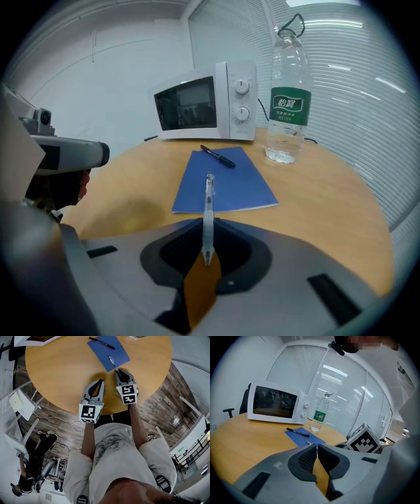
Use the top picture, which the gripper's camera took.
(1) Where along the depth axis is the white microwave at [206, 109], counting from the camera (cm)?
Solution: About 29.6 cm
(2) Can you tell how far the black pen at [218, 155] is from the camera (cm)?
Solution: About 23.3 cm
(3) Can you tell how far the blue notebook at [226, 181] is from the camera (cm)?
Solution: About 17.1 cm
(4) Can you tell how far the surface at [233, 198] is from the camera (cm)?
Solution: About 14.0 cm
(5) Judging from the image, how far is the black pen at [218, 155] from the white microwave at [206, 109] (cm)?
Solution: About 18.0 cm
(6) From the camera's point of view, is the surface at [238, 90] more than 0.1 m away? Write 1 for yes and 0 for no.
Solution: 1
